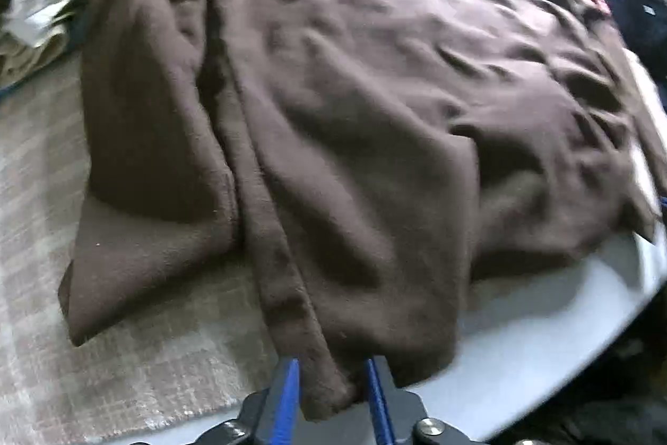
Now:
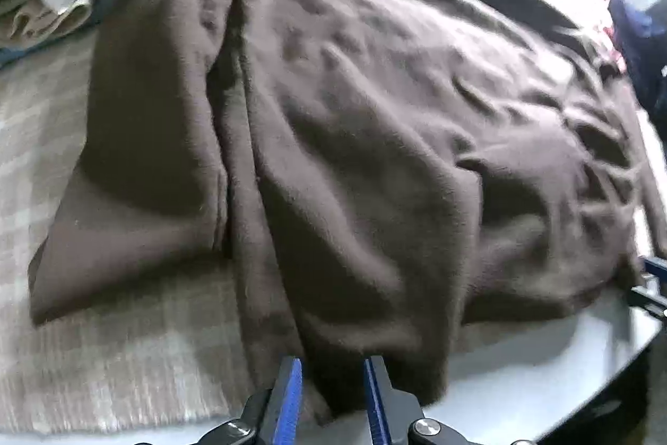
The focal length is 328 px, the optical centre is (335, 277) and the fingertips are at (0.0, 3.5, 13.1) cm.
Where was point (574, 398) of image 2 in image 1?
[587, 348]
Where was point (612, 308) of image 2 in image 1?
[620, 252]
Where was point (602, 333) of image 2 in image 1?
[611, 279]
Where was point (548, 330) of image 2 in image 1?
[557, 280]
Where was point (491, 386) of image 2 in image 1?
[504, 341]
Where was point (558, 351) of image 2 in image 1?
[568, 300]
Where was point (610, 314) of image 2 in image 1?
[618, 258]
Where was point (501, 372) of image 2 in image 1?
[513, 325]
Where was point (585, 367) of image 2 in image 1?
[597, 315]
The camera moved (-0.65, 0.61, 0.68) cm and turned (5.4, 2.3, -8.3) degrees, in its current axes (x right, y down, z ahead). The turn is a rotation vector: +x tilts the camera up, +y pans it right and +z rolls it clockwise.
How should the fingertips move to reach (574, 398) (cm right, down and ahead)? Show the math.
Match in image 1: (587, 348)
Lens distortion: too large to triangulate
Depth ≈ 16.5 cm
Right of the camera ≈ 16.0 cm
Down from the camera ≈ 8.1 cm
Offset = (right, down, depth) − fingertips = (16.0, 8.1, 16.5) − (0.0, 3.5, 13.1) = (16.0, 4.6, 3.4) cm
Between the fingers? no
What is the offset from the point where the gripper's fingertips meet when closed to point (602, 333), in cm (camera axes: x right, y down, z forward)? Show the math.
Match in image 1: (611, 279)
Lens distortion: too large to triangulate
Depth ≈ 18.3 cm
Right of the camera ≈ 20.1 cm
Down from the camera ≈ 4.3 cm
Offset = (right, down, depth) − fingertips = (20.1, 4.3, 18.3) − (0.0, 3.5, 13.1) = (20.1, 0.8, 5.2) cm
Between the fingers? no
